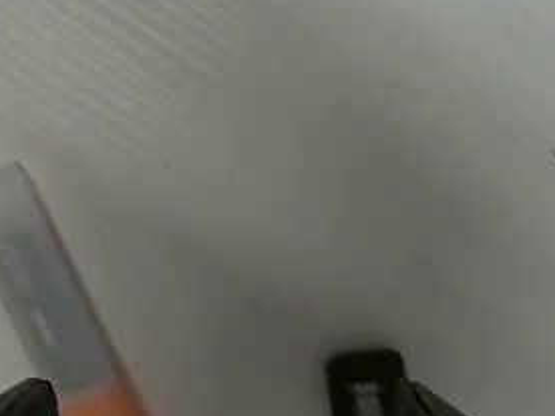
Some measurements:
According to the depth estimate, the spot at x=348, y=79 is 0.22 m from the camera.
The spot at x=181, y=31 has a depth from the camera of 0.22 m.
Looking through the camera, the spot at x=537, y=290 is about 0.23 m away.
